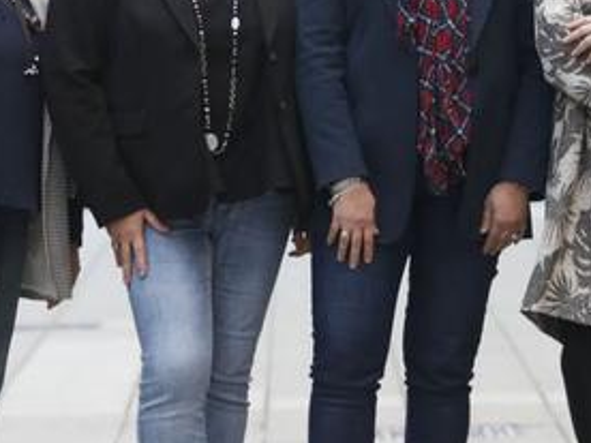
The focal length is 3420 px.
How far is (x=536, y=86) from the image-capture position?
7.35m

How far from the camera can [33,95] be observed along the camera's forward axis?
7460 millimetres

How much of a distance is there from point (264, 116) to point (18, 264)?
653 mm

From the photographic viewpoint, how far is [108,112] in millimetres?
7330

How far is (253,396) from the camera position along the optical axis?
11951mm

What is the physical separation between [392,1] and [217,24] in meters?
0.38

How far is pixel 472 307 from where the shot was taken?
24.3ft

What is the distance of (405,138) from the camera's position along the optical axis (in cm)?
727

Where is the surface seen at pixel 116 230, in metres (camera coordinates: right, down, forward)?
(-0.38, 0.02, 7.28)

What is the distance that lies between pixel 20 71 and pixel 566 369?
4.45 feet

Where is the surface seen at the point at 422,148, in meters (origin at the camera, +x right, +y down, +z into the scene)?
(0.27, -0.16, 7.29)

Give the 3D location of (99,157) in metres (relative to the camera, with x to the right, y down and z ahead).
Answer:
(-0.42, -0.14, 7.27)

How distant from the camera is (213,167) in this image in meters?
7.31

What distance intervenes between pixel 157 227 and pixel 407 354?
62 centimetres

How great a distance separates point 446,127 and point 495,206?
199mm

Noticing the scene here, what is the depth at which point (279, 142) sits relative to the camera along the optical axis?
735 centimetres

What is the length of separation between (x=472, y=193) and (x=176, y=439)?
2.72 ft

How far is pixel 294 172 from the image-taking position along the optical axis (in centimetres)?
736
